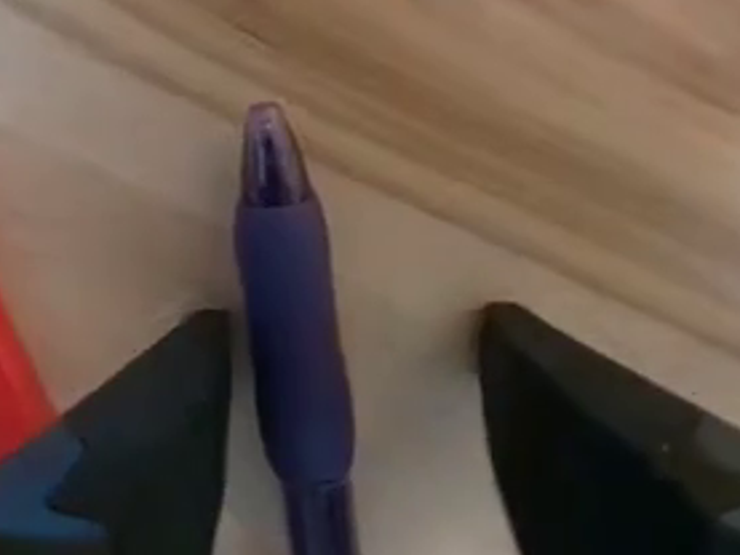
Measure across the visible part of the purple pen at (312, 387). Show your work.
Actual size ≈ 1.0 cm
Endpoints: (254, 396), (347, 383)
Size in pixels = √((347 - 254)² + (396 - 383)²) = 94 px
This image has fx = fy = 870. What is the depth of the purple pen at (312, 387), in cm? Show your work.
Distance from the camera = focal length · actual size / size in pixels = 870 · 1.0 / 94 = 9.3 cm
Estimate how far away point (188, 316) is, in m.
0.099
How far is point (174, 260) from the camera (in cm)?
9.7
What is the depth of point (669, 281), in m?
0.101
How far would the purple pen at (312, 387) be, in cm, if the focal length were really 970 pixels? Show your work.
Distance from the camera = focal length · actual size / size in pixels = 970 · 1.0 / 94 = 10.3 cm
